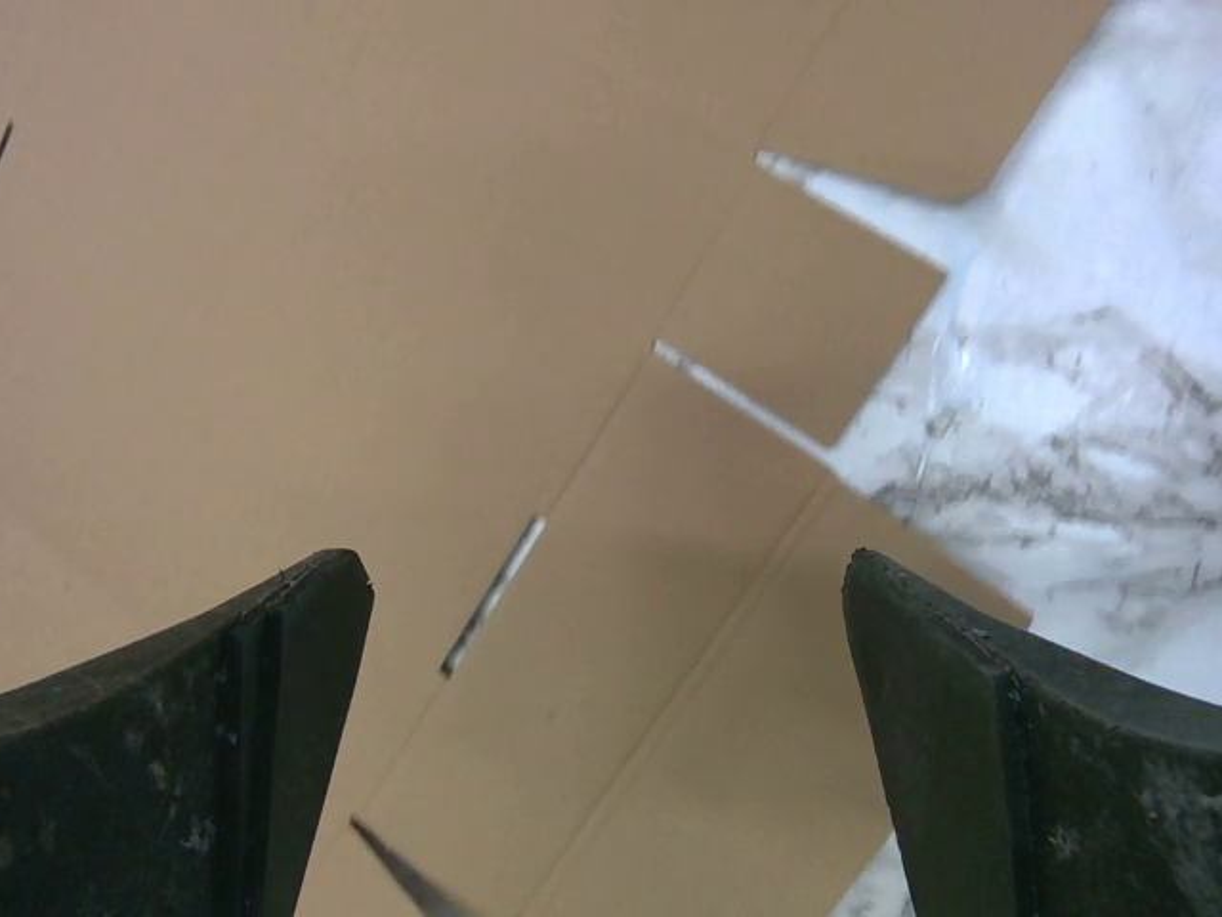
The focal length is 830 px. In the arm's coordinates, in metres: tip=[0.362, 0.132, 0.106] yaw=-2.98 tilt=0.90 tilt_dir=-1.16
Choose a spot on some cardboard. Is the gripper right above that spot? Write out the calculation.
Cardboard: pixel (342, 239)
Spot straight below the gripper: (712, 527)
Error right in the image ≈ -0.120 m
Error up in the image ≈ 0.091 m
Image right, in the arm's axes = (cos(yaw), sin(yaw)) = (cos(-2.98), sin(-2.98)) = (-0.987, -0.161)
Image up, in the arm's axes = (-sin(yaw), cos(yaw)) = (0.161, -0.987)
Move = error right · image right + error up · image up = -0.120 · (-0.987, -0.161) + 0.091 · (0.161, -0.987) = (0.133, -0.070) m
New position = tip + move = (0.362, 0.132) + (0.133, -0.070) = (0.495, 0.062) m
Distance to move = √(0.133² + (-0.070)²) = 0.150 m
Lined up (within 0.02 m)? 0.150 ≥ 0.02, so no
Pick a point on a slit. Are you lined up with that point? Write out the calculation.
Slit: pixel (539, 524)
Spot straight below the gripper: (712, 527)
Error right in the image ≈ -0.053 m
Error up in the image ≈ 0.000 m
Image right, in the arm's axes = (cos(yaw), sin(yaw)) = (cos(-2.98), sin(-2.98)) = (-0.987, -0.161)
Image up, in the arm's axes = (-sin(yaw), cos(yaw)) = (0.161, -0.987)
Move = error right · image right + error up · image up = -0.053 · (-0.987, -0.161) + 0.000 · (0.161, -0.987) = (0.052, 0.009) m
New position = tip + move = (0.362, 0.132) + (0.052, 0.009) = (0.414, 0.141) m
Distance to move = √(0.052² + 0.009²) = 0.053 m
Lined up (within 0.02 m)? 0.053 ≥ 0.02, so no
